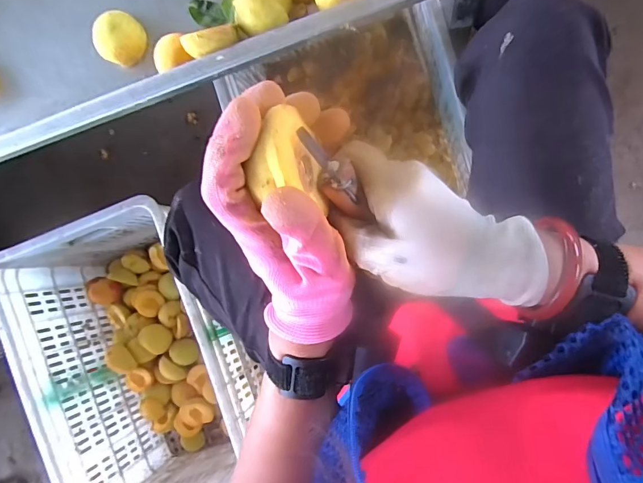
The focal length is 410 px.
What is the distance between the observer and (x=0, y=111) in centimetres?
63.4

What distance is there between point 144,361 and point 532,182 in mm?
867

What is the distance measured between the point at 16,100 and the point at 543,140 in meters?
0.685

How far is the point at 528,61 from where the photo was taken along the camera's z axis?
14.44 inches

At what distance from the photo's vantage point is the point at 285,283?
23.7 cm

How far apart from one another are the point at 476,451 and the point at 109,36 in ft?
1.985

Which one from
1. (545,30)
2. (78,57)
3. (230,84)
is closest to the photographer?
(545,30)

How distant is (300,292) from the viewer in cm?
23.9

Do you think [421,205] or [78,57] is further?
[78,57]

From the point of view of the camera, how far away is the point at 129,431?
2.989 feet

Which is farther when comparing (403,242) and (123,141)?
(123,141)

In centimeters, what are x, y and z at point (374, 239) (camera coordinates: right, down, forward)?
(3.2, 0.0, 23.4)

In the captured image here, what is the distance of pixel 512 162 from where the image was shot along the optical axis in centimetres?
40.2

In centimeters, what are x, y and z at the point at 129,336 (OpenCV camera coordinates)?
(-41.0, 21.2, 91.8)

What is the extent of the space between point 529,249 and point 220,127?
182mm

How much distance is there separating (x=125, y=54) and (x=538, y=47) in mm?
483

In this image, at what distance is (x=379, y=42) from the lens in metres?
0.877

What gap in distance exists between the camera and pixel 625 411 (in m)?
0.187

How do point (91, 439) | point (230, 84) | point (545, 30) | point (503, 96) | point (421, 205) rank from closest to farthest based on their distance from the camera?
1. point (421, 205)
2. point (545, 30)
3. point (503, 96)
4. point (230, 84)
5. point (91, 439)

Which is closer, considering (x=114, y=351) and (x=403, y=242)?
(x=403, y=242)

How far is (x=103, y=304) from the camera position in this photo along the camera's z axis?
964 millimetres

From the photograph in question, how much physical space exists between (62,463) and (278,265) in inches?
31.41

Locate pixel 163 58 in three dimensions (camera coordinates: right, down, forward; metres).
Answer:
(-0.184, -0.214, 0.528)
